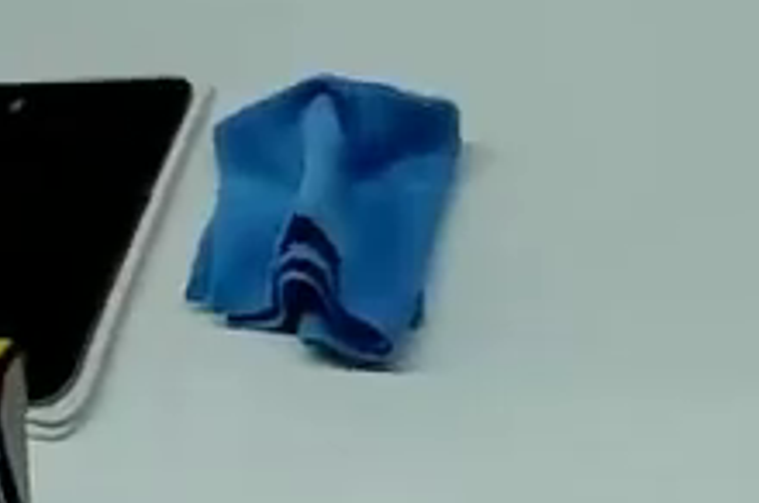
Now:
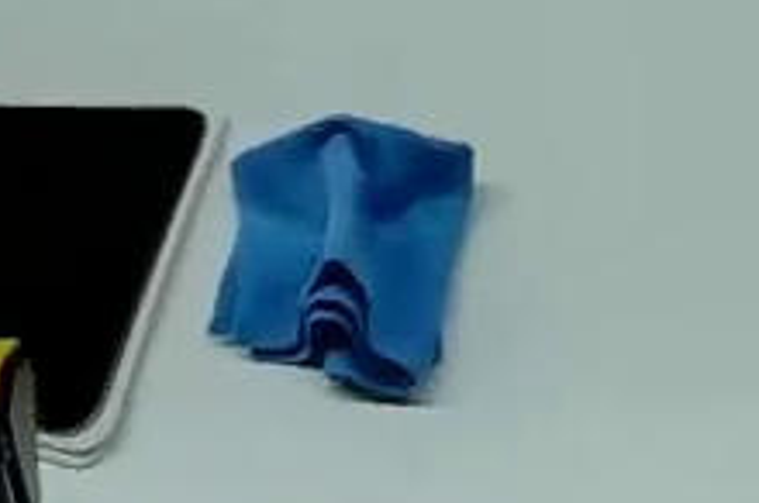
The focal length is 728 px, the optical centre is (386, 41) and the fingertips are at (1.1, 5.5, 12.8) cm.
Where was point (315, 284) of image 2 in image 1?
[285, 242]
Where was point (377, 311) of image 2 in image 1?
[350, 270]
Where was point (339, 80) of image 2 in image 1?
[327, 45]
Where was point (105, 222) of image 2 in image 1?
[89, 194]
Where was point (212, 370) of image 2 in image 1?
[189, 337]
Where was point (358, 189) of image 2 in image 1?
[337, 147]
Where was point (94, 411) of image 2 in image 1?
[70, 380]
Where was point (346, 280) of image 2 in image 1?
[316, 237]
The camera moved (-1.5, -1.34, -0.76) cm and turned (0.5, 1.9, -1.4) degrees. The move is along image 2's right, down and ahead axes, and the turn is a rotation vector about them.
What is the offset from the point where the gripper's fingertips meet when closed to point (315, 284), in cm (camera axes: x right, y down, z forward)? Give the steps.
Match in image 1: (285, 242)
Lens distortion: small
Corrected for the turn = (285, 242) rotated by (-0.5, -1.9, 1.4) degrees = (255, 247)
Parallax in x = 255 - 315 = -60 px
Pixels from centre = 255 - 386 = -131 px
Depth = (focal length * move right - pixels from centre * move ahead) / parallax = (728 * (-1.5) - (-131) * (-0.76)) / (-60) = (-1092 - 99.56) / (-60) = -1191.56 / (-60) = 19.9 cm
Right of the camera: about -2.0 cm
Down from the camera: about 6.9 cm
Offset = (right, down, depth) - fingertips = (-2.0, 6.9, 19.9) - (1.1, 5.5, 12.8) = (-3.1, 1.4, 7.1) cm
Would closing now pinch that exact spot? no
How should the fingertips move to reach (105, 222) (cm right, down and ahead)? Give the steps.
Match in image 1: (89, 194)
Lens distortion: large, but it mostly cancels out here
Corrected for the turn = (89, 194) rotated by (-0.5, -1.9, 1.4) degrees = (56, 195)
Parallax in x = 56 - 105 = -49 px
Pixels from centre = 56 - 386 = -330 px
Depth = (focal length * move right - pixels from centre * move ahead) / parallax = (728 * (-1.5) - (-330) * (-0.76)) / (-49) = (-1092 - 250.8) / (-49) = -1342.8 / (-49) = 27.4 cm
Right of the camera: about -11.4 cm
Down from the camera: about 7.3 cm
Offset = (right, down, depth) - fingertips = (-11.4, 7.3, 27.4) - (1.1, 5.5, 12.8) = (-12.5, 1.8, 14.6) cm
Would closing now pinch that exact spot? no
